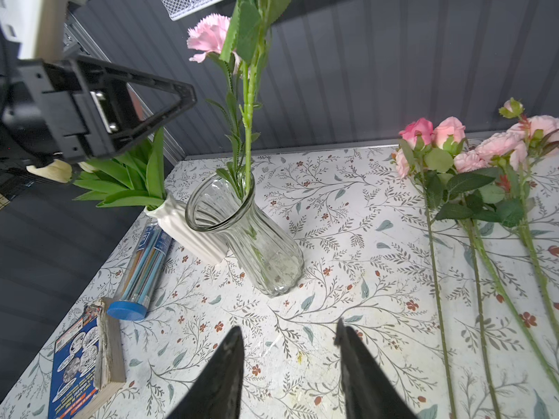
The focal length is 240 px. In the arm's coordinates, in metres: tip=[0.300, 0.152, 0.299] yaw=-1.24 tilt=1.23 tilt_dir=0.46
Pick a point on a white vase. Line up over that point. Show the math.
White vase: pixel (205, 246)
Going straight down, the gripper lands at: (371, 406)
Gap right in the image ≈ -0.267 m
Gap up in the image ≈ 0.231 m
Image right, in the arm's axes = (cos(yaw), sin(yaw)) = (cos(-1.24), sin(-1.24)) = (0.325, -0.946)
Image up, in the arm's axes = (-sin(yaw), cos(yaw)) = (0.946, 0.325)
Move = gap right · image right + gap up · image up = -0.267 · (0.325, -0.946) + 0.231 · (0.946, 0.325) = (0.132, 0.328) m
Target = tip + move = (0.300, 0.152) + (0.132, 0.328) = (0.432, 0.480) m
Distance to move = √(0.132² + 0.328²) = 0.354 m
Lined up already (within 0.02 m)? 0.354 ≥ 0.02, so no
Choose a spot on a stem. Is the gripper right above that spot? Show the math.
Stem: pixel (475, 236)
Going straight down, the gripper lands at: (371, 406)
Gap right in the image ≈ 0.196 m
Gap up in the image ≈ 0.185 m
Image right, in the arm's axes = (cos(yaw), sin(yaw)) = (cos(-1.24), sin(-1.24)) = (0.325, -0.946)
Image up, in the arm's axes = (-sin(yaw), cos(yaw)) = (0.946, 0.325)
Move = gap right · image right + gap up · image up = 0.196 · (0.325, -0.946) + 0.185 · (0.946, 0.325) = (0.239, -0.125) m
Target = tip + move = (0.300, 0.152) + (0.239, -0.125) = (0.539, 0.027) m
Distance to move = √(0.239² + (-0.125)²) = 0.270 m
Lined up (within 0.02 m)? 0.270 ≥ 0.02, so no
